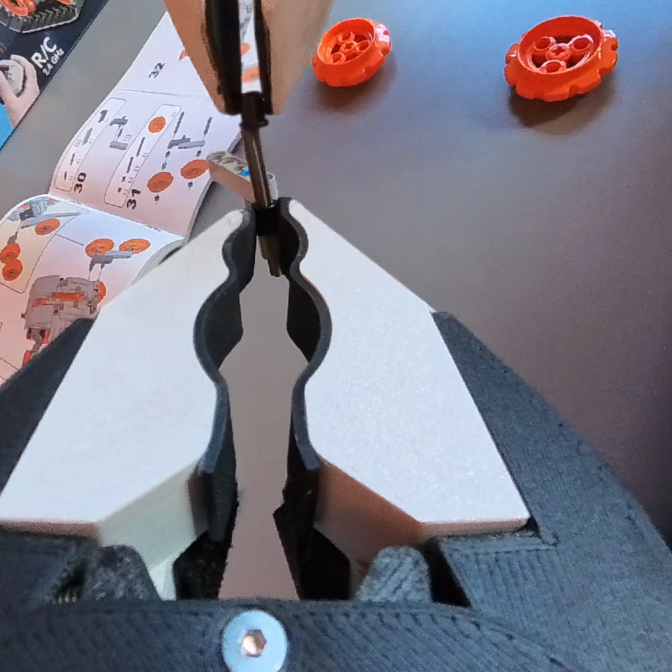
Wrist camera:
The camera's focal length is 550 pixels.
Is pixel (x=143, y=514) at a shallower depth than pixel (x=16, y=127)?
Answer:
yes
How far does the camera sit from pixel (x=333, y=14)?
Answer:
about 285 mm
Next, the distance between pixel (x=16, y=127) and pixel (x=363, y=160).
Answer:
about 282 mm
